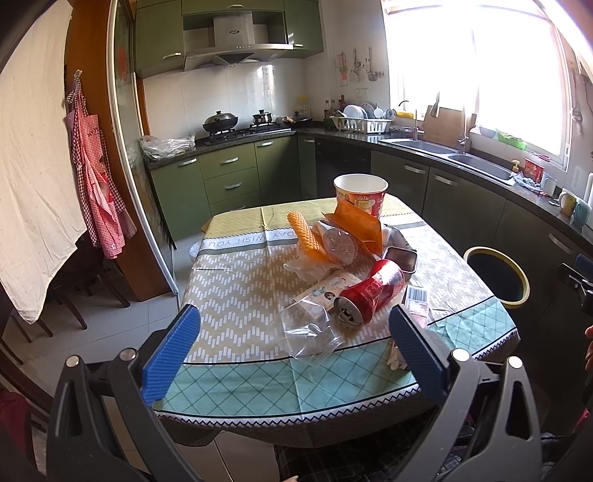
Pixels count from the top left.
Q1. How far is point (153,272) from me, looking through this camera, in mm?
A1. 1260

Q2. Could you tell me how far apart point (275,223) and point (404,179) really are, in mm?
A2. 815

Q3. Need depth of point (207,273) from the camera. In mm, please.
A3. 449

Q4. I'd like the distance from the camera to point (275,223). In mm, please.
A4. 598

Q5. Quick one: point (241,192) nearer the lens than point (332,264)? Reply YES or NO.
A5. NO

